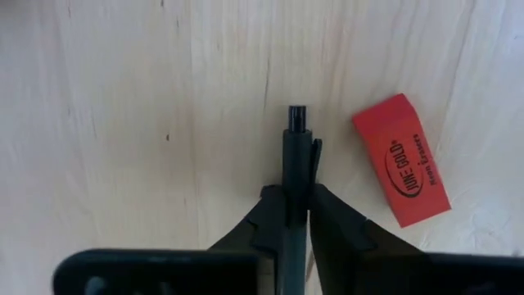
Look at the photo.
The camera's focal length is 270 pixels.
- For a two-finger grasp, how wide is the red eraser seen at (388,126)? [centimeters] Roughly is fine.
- 2 centimeters wide.
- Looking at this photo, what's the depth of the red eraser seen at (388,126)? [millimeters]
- It's 84 millimeters away.
